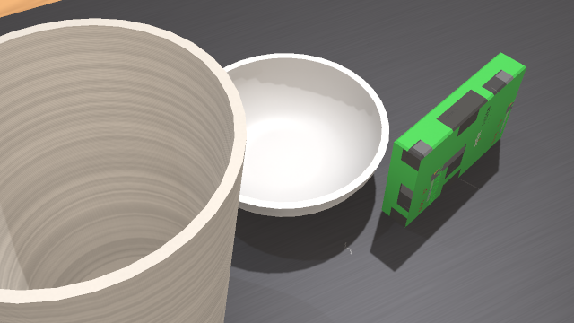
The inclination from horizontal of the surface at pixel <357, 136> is 48°.
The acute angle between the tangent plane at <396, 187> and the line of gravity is 0°.
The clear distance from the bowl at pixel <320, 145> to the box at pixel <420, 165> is 0.005 metres.
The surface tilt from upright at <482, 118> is 0°.
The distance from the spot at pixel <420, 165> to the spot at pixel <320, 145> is 0.064 metres.
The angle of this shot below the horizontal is 51°.
